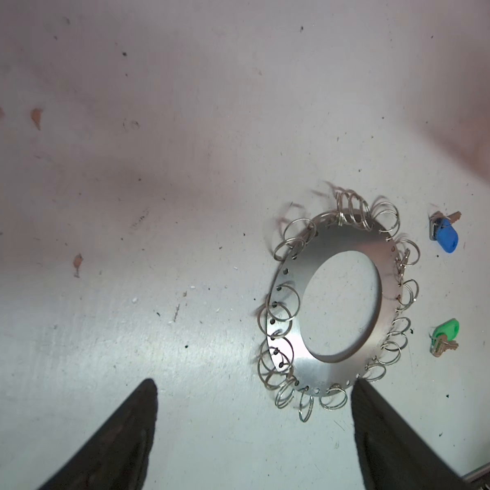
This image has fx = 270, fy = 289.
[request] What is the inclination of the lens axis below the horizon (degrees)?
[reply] 62
